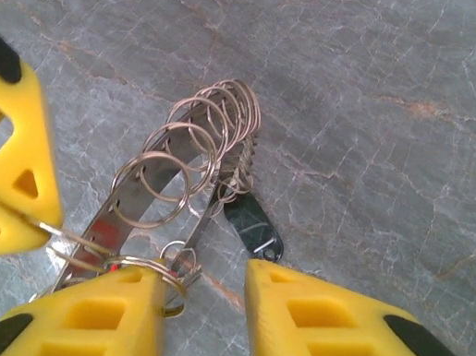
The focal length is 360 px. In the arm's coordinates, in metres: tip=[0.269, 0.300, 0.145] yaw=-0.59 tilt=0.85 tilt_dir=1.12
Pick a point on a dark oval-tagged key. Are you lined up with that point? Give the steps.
Dark oval-tagged key: pixel (256, 228)
Spot straight below the gripper: (243, 282)
Offset right in the image ~ 0.009 m
Offset up in the image ~ 0.030 m
Image right, in the arm's axes = (cos(yaw), sin(yaw)) = (cos(-0.59), sin(-0.59)) = (0.831, -0.556)
Image up, in the arm's axes = (-sin(yaw), cos(yaw)) = (0.556, 0.831)
Move = offset right * image right + offset up * image up = 0.009 * (0.831, -0.556) + 0.030 * (0.556, 0.831) = (0.024, 0.020) m
New position = tip + move = (0.269, 0.300) + (0.024, 0.020) = (0.293, 0.320) m
Distance to move = sqrt(0.024**2 + 0.020**2) = 0.031 m
Lined up (within 0.02 m)? 0.031 >= 0.02, so no
